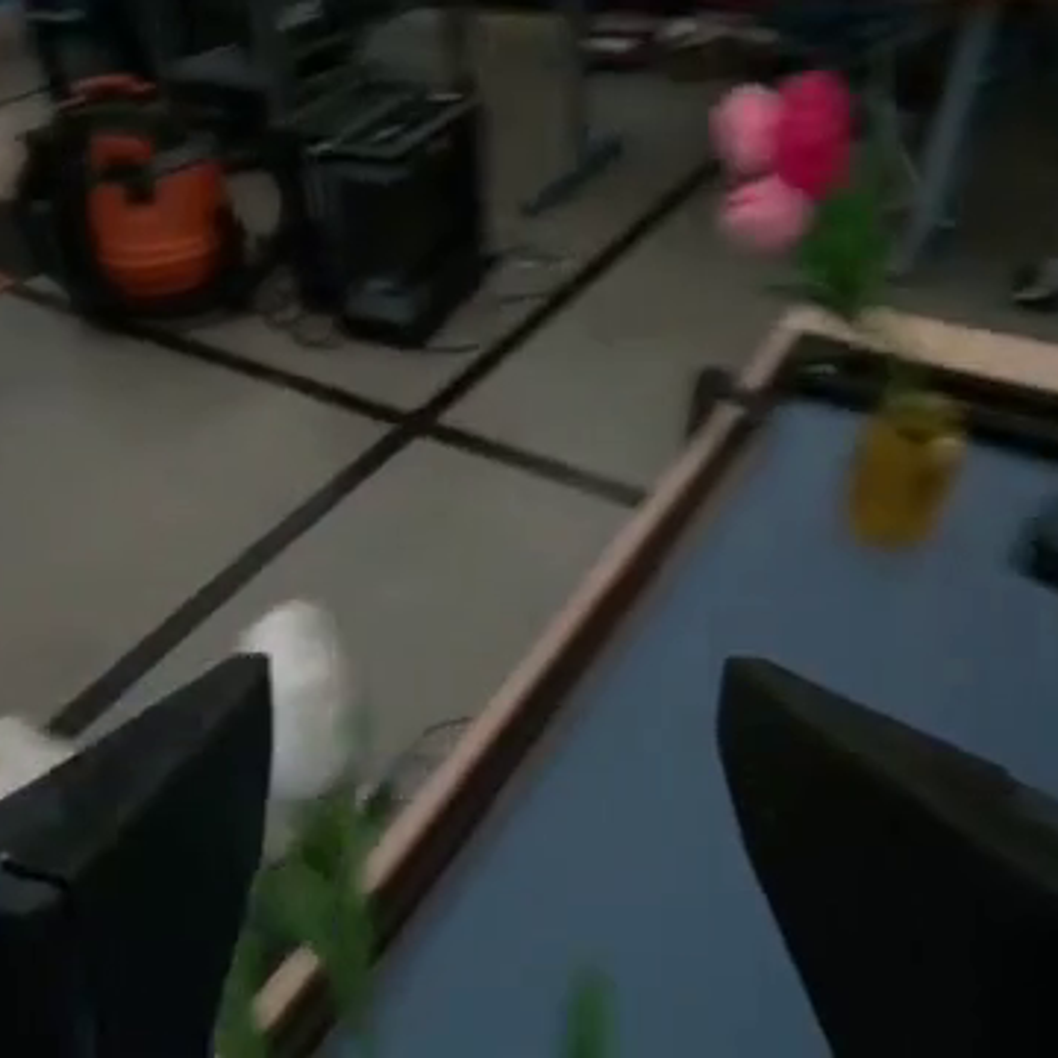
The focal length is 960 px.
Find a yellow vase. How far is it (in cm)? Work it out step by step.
Pixel: (912, 445)
Edges: (887, 546), (926, 392)
Span in the image = sqrt((926 - 887)**2 + (546 - 392)**2) = 159 px
Physical span ~ 11.5 cm
Distance from the camera = focal length * physical span / span in the image = 960 * 11.5 / 159 = 69.4 cm
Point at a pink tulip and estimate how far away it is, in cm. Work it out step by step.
Pixel: (768, 210)
Edges: (729, 194), (802, 231)
Span in the image = sqrt((802 - 729)**2 + (231 - 194)**2) = 82 px
Physical span ~ 4.6 cm
Distance from the camera = focal length * physical span / span in the image = 960 * 4.6 / 82 = 53.9 cm
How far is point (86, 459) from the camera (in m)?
2.428
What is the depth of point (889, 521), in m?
0.688
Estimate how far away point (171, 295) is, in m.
2.920
